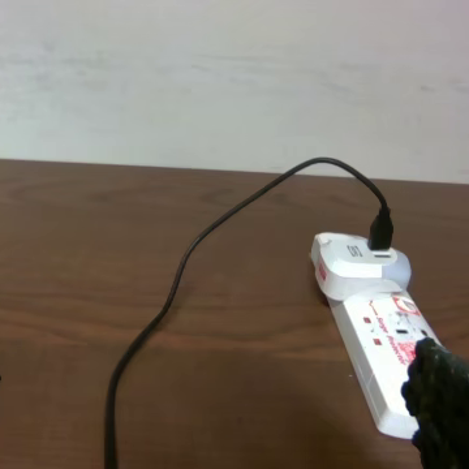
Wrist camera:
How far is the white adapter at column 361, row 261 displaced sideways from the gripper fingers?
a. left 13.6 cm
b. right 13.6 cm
b. right 13.6 cm
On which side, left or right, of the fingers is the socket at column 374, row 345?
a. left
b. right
b. right
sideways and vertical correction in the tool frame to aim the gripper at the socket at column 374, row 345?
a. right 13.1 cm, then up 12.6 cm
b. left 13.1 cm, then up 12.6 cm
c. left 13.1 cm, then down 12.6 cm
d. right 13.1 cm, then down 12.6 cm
d. right 13.1 cm, then down 12.6 cm
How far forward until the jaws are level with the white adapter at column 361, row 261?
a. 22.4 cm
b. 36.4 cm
a. 22.4 cm
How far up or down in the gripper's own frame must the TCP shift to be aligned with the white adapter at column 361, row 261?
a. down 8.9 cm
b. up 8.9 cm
a. down 8.9 cm
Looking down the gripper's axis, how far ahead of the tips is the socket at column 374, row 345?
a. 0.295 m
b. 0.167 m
b. 0.167 m
